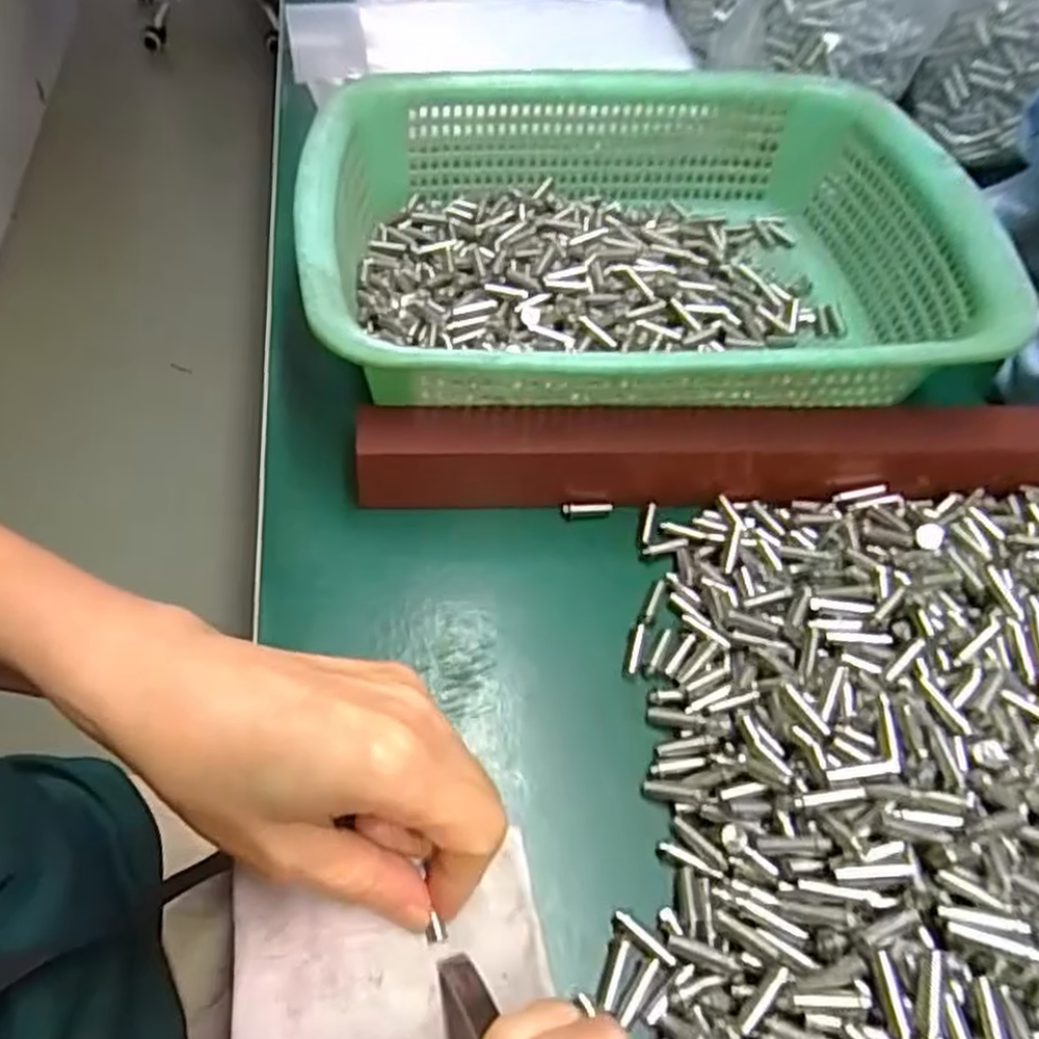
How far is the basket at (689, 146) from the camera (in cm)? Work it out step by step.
Edges: (295, 244), (1013, 244)
Real size ≈ 34.7 cm
Apparent size = 1013 - 295 = 718 px
Focal length ≈ 760 px
Depth = focal length * real size / apparent size = 760 * 34.7 / 718 = 36.7 cm
